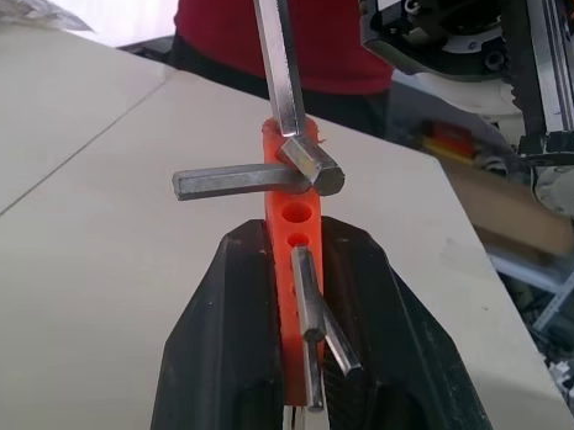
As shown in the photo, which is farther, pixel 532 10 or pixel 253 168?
pixel 532 10

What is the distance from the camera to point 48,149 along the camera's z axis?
0.363m

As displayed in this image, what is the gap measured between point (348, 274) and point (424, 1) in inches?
2.75

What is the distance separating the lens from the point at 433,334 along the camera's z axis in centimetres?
6.8

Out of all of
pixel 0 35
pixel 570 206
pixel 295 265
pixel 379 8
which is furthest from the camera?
pixel 0 35

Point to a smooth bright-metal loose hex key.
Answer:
[269, 27]

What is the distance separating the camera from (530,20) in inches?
4.02

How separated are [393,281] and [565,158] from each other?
52 millimetres

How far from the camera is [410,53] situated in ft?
0.424

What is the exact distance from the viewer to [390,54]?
132 mm

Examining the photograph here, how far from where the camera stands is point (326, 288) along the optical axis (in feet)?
0.247

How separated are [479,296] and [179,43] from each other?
1.836 feet

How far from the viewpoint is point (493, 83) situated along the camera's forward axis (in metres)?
0.128

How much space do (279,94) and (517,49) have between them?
0.055 meters

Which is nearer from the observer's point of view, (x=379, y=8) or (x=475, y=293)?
(x=379, y=8)

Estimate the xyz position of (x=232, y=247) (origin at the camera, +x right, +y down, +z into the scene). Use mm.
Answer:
(-9, 5, 79)

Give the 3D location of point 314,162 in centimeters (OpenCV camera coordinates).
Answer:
(0.4, -0.8, 7.4)

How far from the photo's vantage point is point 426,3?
0.358 feet
